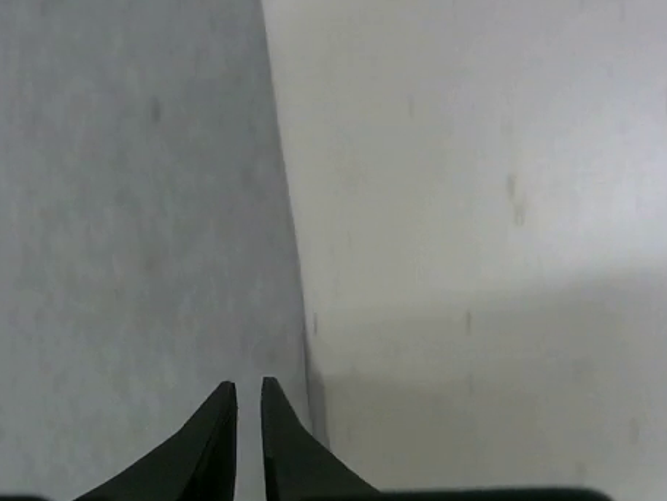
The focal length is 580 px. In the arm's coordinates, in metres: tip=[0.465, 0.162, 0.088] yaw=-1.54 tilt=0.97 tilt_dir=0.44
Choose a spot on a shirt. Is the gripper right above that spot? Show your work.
Shirt: at (47, 240)
Spot straight below the gripper: (342, 369)
Gap right in the picture ≈ -0.147 m
Gap up in the picture ≈ 0.056 m
Picture right, in the arm's axes = (cos(yaw), sin(yaw)) = (cos(-1.54), sin(-1.54)) = (0.031, -1.000)
Picture up, in the arm's axes = (-sin(yaw), cos(yaw)) = (1.000, 0.031)
Move = gap right * picture right + gap up * picture up = -0.147 * (0.031, -1.000) + 0.056 * (1.000, 0.031) = (0.051, 0.149) m
Target = tip + move = (0.465, 0.162) + (0.051, 0.149) = (0.516, 0.311) m
Length of the move = sqrt(0.051^2 + 0.149^2) = 0.157 m
Lined up (within 0.02 m)? 0.157 >= 0.02, so no
